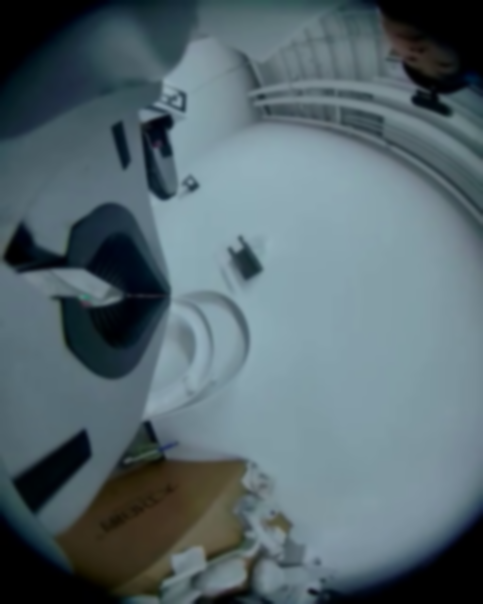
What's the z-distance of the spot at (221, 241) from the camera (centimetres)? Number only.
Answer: 74.3
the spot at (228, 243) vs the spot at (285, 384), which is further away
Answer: spot at (228, 243)
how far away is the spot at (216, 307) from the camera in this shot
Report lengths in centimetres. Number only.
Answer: 47.0
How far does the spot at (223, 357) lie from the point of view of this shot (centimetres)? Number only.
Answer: 40.5
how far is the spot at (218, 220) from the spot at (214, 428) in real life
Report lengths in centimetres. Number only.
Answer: 109.1
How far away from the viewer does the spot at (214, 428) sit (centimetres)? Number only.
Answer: 49.3
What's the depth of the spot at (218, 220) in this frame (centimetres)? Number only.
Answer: 80.6
